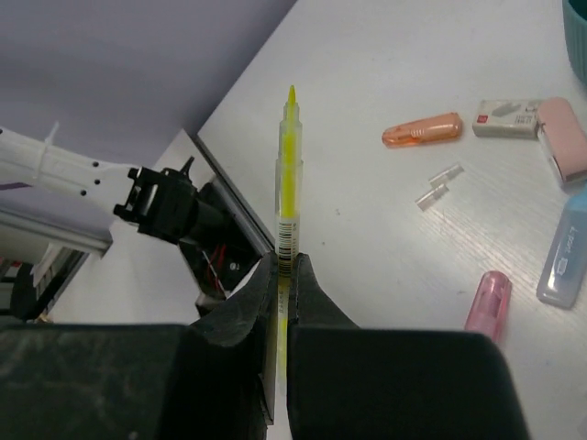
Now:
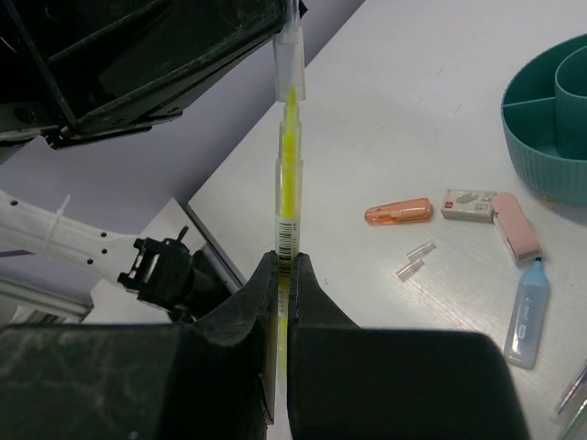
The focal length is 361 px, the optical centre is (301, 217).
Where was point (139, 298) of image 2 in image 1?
[140, 231]
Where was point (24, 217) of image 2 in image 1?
[10, 147]
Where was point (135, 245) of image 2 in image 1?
[129, 175]
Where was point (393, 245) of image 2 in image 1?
[414, 169]
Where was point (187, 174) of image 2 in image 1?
[195, 102]
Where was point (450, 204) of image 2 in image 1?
[484, 118]
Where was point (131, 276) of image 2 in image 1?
[128, 208]
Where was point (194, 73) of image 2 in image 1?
moved
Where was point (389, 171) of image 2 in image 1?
[412, 84]
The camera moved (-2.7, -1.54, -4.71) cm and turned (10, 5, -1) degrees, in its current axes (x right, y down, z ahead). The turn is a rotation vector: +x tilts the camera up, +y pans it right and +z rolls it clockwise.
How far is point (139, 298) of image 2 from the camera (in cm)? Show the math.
In image 1: (140, 231)
Lens distortion: small
Corrected for the turn = (140, 231) rotated by (-10, -5, 1) degrees = (96, 294)
Disparity in x = 96 - 139 = -43 px
Pixels from centre = 96 - 301 = -205 px
Depth = (focal length · move right - pixels from centre · move ahead) / disparity = (361 · (-2.7) - (-205) · (-4.71)) / (-43) = (-974.7 - 965.55) / (-43) = -1940.25 / (-43) = 45.1 cm
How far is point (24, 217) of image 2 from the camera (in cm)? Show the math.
In image 1: (10, 147)
Lens distortion: small
Corrected for the turn = (10, 147) rotated by (-10, -5, 1) degrees = (-38, 202)
Disparity in x = -38 - 24 = -62 px
Pixels from centre = -38 - 301 = -339 px
Depth = (focal length · move right - pixels from centre · move ahead) / disparity = (361 · (-2.7) - (-339) · (-4.71)) / (-62) = (-974.7 - 1596.69) / (-62) = -2571.39 / (-62) = 41.5 cm
